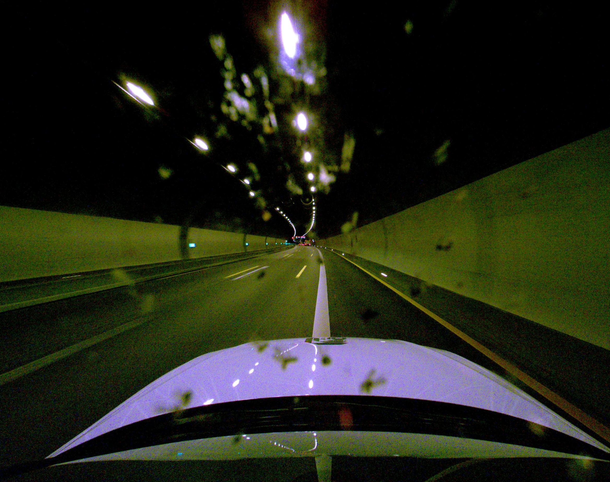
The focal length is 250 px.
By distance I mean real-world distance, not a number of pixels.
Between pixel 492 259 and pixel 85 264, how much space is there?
18280mm

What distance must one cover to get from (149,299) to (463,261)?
29.8ft

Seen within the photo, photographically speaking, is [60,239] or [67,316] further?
[60,239]

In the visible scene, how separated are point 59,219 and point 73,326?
1082 centimetres

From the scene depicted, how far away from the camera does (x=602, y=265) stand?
3385 millimetres

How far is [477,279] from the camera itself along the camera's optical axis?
6240 millimetres

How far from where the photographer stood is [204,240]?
2847cm

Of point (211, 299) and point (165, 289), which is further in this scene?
point (165, 289)

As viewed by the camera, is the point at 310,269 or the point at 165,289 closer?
the point at 165,289

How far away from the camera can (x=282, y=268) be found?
1537 cm

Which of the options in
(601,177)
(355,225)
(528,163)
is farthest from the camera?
(355,225)

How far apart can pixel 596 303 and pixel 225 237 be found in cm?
3448

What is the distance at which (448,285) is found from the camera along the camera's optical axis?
7572mm

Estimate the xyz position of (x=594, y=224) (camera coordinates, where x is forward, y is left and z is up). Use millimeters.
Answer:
(3477, -4335, 247)

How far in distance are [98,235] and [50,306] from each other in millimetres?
9880

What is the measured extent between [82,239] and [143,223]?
14.5 ft

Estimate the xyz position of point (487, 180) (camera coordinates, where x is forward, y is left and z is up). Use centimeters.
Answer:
(561, -426, 139)

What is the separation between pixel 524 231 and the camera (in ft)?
15.8

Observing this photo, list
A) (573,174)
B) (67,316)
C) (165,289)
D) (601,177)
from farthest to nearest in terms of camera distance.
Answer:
(165,289) > (67,316) > (573,174) > (601,177)

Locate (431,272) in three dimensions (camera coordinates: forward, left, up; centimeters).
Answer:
(899, -467, -115)

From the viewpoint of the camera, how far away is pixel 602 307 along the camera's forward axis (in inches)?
131

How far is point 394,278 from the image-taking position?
381 inches

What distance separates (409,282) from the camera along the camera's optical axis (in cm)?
876
